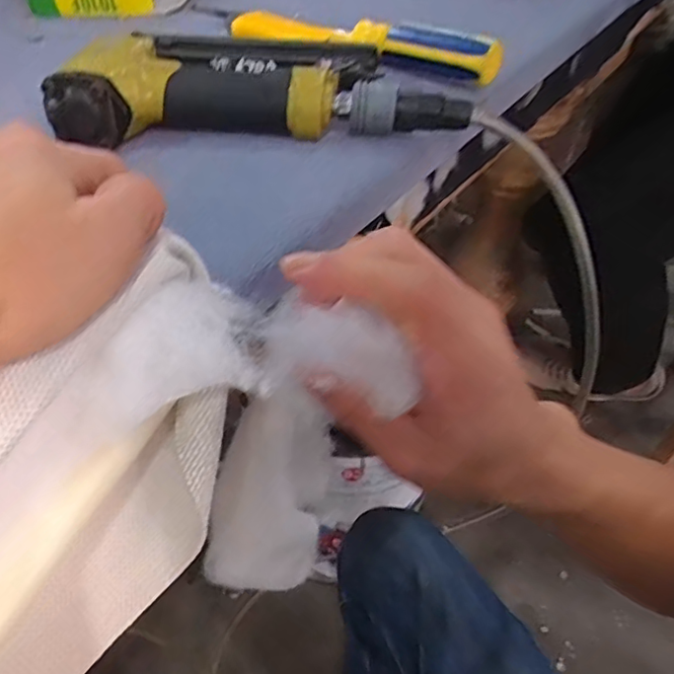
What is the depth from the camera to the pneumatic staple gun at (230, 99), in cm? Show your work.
Edges: (46, 121), (473, 104)
True size across the line of sight ≈ 28.6 cm
Apparent size = √((473 - 46)² + (121 - 104)²) = 427 px
Focal length ≈ 590 px
Distance from the camera = focal length · true size / apparent size = 590 · 28.6 / 427 = 39.5 cm
